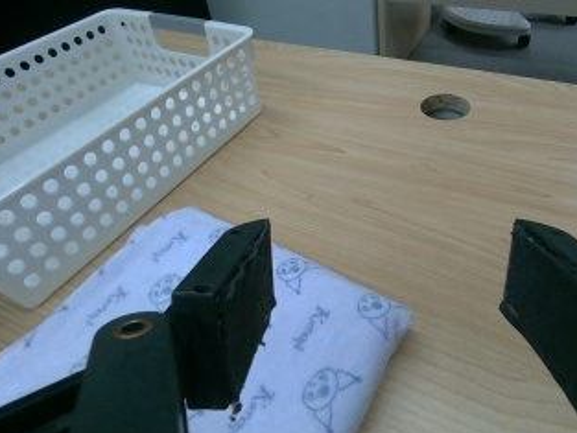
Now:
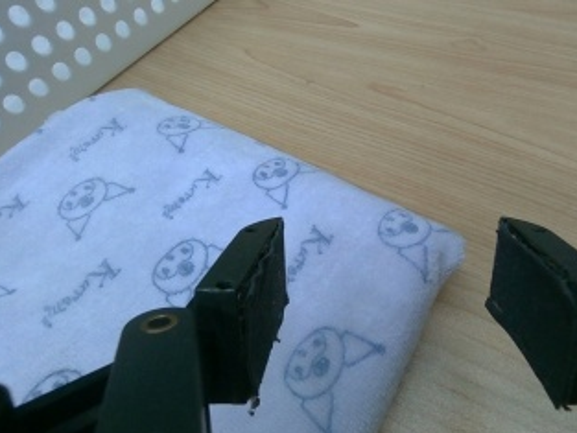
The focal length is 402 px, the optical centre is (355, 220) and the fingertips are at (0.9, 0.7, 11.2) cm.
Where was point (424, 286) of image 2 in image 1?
[386, 342]
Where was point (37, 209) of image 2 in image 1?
[135, 296]
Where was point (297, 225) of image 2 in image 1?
[307, 304]
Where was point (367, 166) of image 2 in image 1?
[352, 261]
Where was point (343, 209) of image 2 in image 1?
[336, 294]
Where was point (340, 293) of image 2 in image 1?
[335, 347]
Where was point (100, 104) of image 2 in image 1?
[170, 221]
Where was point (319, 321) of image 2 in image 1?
[322, 365]
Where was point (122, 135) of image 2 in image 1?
[186, 243]
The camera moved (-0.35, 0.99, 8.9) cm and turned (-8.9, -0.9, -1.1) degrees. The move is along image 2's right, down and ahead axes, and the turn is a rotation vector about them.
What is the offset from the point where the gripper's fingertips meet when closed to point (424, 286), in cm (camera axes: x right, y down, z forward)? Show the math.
Match in image 1: (386, 342)
Lens distortion: small
Corrected for the turn = (386, 342) rotated by (8.9, 0.9, 1.1) degrees = (390, 277)
Disparity in x = 390 - 424 = -34 px
Pixels from centre = 390 - 355 = 35 px
Depth = (focal length × move right - pixels from centre × move ahead) / disparity = (402 × (-0.35) - 35 × 8.9) / (-34) = (-140.7 - 311.5) / (-34) = -452.2 / (-34) = 13.3 cm
Right of the camera = (x - centre x) × depth / focal length = (424 - 355) × 13.3 / 402 = 2.3 cm
Down from the camera = (y - centre y) × depth / focal length = (286 - 220) × 13.3 / 402 = 2.2 cm
From the fingertips = (right, down, depth) - fingertips = (2.3, 2.2, 13.3) - (0.9, 0.7, 11.2) = (1.4, 1.5, 2.1) cm
If I closed now, would that point be between the fingertips? no
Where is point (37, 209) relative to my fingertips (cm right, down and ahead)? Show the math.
Match in image 1: (135, 296)
Lens distortion: small
Corrected for the turn = (135, 296) rotated by (8.9, 0.9, 1.1) degrees = (146, 228)
Disparity in x = 146 - 37 = 109 px
Pixels from centre = 146 - 355 = -209 px
Depth = (focal length × move right - pixels from centre × move ahead) / disparity = (402 × (-0.35) - (-209) × 8.9) / 109 = (-140.7 - (-1860.1)) / 109 = 1719.4 / 109 = 15.8 cm
Right of the camera = (x - centre x) × depth / focal length = (37 - 355) × 15.8 / 402 = -12.5 cm
Down from the camera = (y - centre y) × depth / focal length = (209 - 220) × 15.8 / 402 = -0.4 cm
From the fingertips = (right, down, depth) - fingertips = (-12.5, -0.4, 15.8) - (0.9, 0.7, 11.2) = (-13.4, -1.1, 4.6) cm
If I closed now, would that point be between the fingertips? no
